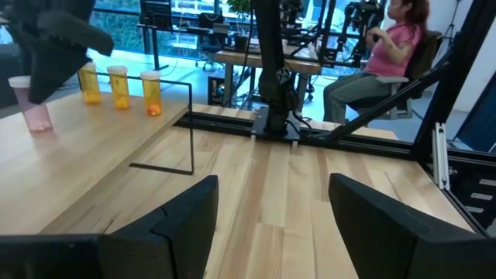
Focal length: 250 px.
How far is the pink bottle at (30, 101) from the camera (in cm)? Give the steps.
Real size: about 6.5 cm
Opposite edges: (20, 76), (43, 131)
Size in the image = sqrt((43 - 20)^2 + (131 - 76)^2) = 60 px
Depth = focal length * real size / size in the image = 250 * 6.5 / 60 = 27.1 cm
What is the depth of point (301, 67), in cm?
177.5
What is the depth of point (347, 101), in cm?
190.0
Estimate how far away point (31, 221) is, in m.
0.189
